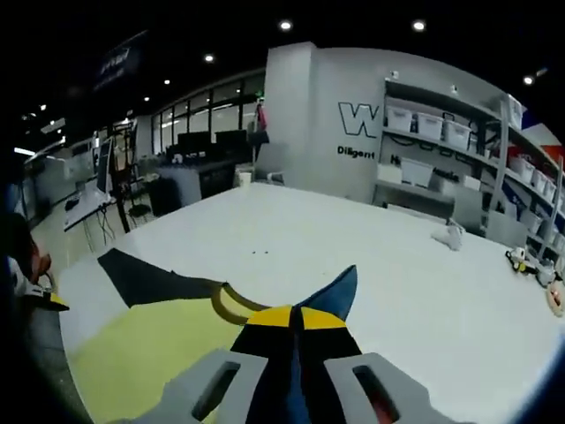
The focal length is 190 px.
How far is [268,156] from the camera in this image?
7.691 feet

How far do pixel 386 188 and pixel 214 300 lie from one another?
7.464 ft

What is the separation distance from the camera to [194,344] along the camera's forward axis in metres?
0.224

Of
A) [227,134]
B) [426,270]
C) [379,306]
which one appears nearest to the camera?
[379,306]

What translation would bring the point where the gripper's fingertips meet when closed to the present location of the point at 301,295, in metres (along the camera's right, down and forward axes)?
(0.006, 0.092, 0.225)

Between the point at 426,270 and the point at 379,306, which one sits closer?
the point at 379,306

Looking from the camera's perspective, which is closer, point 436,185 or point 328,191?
point 436,185

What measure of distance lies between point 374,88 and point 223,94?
3.260 m

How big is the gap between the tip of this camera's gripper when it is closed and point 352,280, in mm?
49

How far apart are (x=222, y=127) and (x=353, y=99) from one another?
9.802 feet

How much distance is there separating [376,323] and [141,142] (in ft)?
22.829

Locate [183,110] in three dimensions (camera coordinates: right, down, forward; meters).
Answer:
(-3.183, -3.217, 4.037)

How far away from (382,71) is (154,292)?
292.3cm

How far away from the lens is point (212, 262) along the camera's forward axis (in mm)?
421

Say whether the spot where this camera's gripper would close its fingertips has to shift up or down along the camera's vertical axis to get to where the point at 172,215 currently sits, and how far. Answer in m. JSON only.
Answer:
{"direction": "up", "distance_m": 0.078}

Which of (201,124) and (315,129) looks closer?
(315,129)

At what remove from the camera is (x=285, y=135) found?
237.0 centimetres

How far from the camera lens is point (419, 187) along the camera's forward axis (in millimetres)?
1637

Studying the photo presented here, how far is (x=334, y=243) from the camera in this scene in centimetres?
53.9

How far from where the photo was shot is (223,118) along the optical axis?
3.571 m

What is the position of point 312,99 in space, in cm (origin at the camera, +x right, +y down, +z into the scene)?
(26.1, -166.3, 214.7)

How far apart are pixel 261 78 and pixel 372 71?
7.149ft

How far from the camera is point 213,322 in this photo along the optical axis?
0.269 meters

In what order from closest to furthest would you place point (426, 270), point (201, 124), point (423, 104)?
point (426, 270)
point (423, 104)
point (201, 124)

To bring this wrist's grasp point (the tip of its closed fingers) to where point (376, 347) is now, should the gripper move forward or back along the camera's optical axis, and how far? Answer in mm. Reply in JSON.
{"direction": "forward", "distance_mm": 108}

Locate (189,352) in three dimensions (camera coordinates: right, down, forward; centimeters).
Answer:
(-16.2, 20.6, 20.6)

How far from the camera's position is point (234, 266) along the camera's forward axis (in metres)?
0.418
